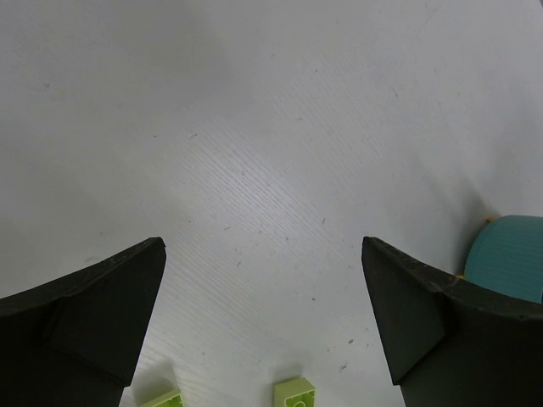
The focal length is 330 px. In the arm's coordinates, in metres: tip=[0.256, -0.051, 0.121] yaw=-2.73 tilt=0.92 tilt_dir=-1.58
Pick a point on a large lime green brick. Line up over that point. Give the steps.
Large lime green brick: at (294, 393)
Going straight down, the gripper lands at: (196, 220)
Gap right in the image ≈ 0.077 m
Gap up in the image ≈ -0.154 m
Image right, in the arm's axes = (cos(yaw), sin(yaw)) = (cos(-2.73), sin(-2.73)) = (-0.916, -0.400)
Image up, in the arm's axes = (-sin(yaw), cos(yaw)) = (0.400, -0.916)
Move = gap right × image right + gap up × image up = 0.077 × (-0.916, -0.400) + (-0.154) × (0.400, -0.916) = (-0.132, 0.110) m
Goal = tip + move = (0.256, -0.051) + (-0.132, 0.110) = (0.124, 0.059) m
Distance to move = √((-0.132)² + 0.110²) = 0.172 m
Lined up before moving (within 0.02 m)? 0.172 ≥ 0.02, so no
